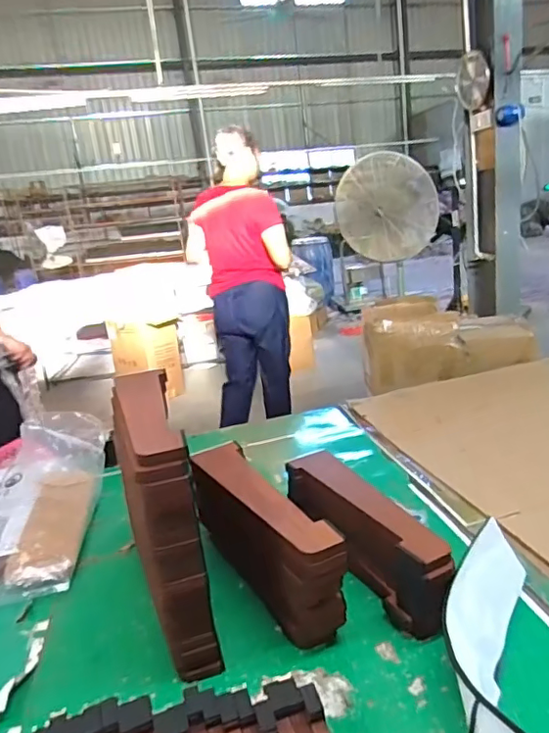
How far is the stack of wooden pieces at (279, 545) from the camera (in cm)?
78.0
